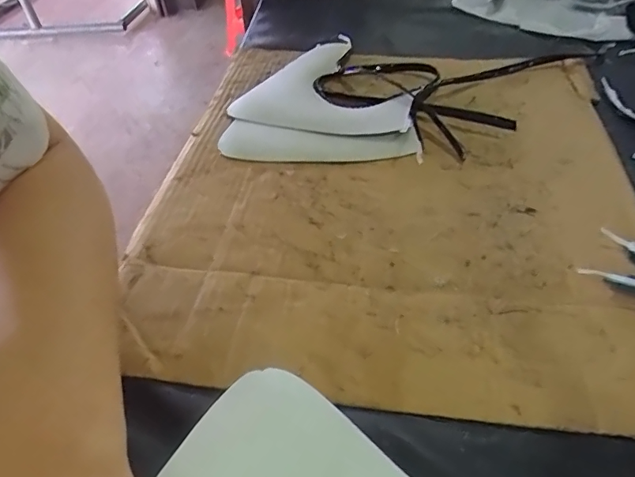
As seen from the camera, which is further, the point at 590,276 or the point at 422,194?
the point at 422,194

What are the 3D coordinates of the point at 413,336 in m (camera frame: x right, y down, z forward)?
(0.056, 0.057, 0.282)

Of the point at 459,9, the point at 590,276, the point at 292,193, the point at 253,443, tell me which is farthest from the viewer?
the point at 459,9

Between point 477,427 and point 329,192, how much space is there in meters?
0.201

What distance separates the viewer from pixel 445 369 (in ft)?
0.874

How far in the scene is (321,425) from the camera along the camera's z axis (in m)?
0.242

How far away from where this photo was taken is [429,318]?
0.946 feet

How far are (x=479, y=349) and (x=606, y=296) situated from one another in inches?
3.55

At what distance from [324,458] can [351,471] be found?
0.045ft

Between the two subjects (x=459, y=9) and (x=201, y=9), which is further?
(x=201, y=9)

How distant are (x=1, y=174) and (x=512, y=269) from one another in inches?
12.00

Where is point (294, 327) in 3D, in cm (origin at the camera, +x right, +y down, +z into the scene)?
(-1.3, 5.3, 28.7)

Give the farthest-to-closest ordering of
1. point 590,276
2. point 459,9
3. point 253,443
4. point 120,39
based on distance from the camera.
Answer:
point 120,39, point 459,9, point 590,276, point 253,443

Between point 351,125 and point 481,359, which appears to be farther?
point 351,125

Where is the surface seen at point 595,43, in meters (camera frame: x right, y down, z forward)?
(0.345, -0.243, 0.602)

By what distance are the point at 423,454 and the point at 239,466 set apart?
0.288ft

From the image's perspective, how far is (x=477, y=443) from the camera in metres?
0.238

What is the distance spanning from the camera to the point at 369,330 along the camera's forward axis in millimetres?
285

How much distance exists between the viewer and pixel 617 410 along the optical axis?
0.241 metres

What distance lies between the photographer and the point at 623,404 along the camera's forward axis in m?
0.243

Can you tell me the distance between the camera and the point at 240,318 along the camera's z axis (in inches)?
11.54

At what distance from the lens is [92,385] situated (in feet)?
0.694

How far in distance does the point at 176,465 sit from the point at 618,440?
21.2 cm
